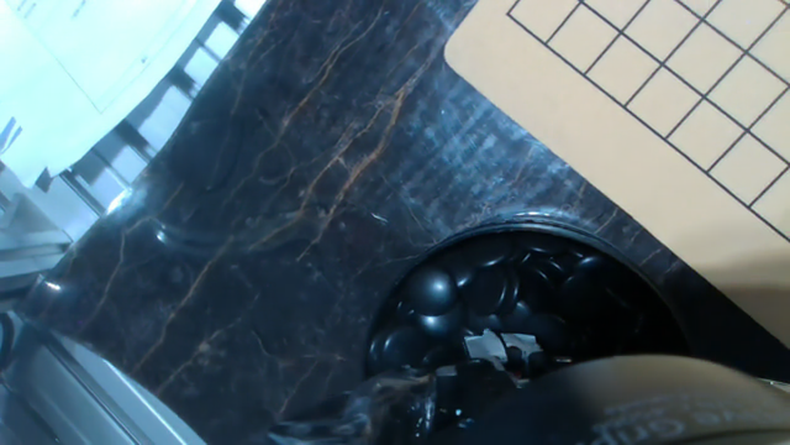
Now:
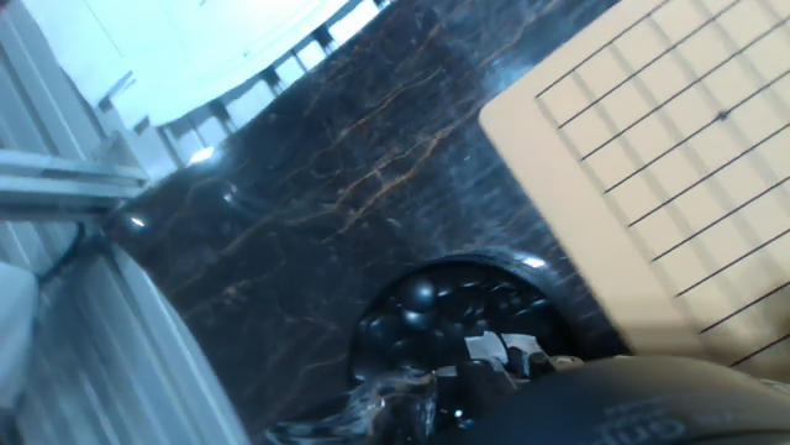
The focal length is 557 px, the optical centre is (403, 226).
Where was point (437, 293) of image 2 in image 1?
[455, 284]
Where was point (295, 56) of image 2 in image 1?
[203, 46]
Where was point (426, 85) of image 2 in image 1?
[370, 37]
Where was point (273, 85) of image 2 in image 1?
[187, 89]
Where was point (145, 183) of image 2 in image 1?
[67, 246]
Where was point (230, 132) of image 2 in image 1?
[150, 159]
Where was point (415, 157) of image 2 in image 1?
[380, 128]
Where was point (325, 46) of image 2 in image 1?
[236, 25]
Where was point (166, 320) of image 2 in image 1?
[137, 402]
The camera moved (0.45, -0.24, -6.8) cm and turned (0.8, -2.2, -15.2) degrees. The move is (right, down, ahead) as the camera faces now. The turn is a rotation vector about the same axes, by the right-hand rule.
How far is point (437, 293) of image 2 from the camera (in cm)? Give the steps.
Same point in image 1: (455, 284)
Lens distortion: small
With the camera's turn undone = (455, 284) rotated by (-0.8, 2.2, 15.2) degrees = (458, 307)
Disparity in x = 458 - 437 = 21 px
Pixels from centre = 458 - 403 = 55 px
Depth = (focal length * move right - pixels from centre * move ahead) / disparity = (557 * 0.45 - 55 * (-6.8)) / 21 = (250.65 - (-374)) / 21 = 624.65 / 21 = 29.7 cm
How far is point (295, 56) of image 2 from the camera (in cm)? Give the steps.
Same point in image 1: (203, 46)
Lens distortion: small
With the camera's turn undone = (203, 46) rotated by (-0.8, 2.2, 15.2) degrees = (279, 14)
Disparity in y = 14 - 56 = -42 px
Pixels from centre = 14 - 226 = -212 px
Depth = (focal length * move down - pixels from centre * move ahead) / disparity = (557 * (-0.24) - (-212) * (-6.8)) / (-42) = (-133.68 - 1441.6) / (-42) = -1575.28 / (-42) = 37.5 cm
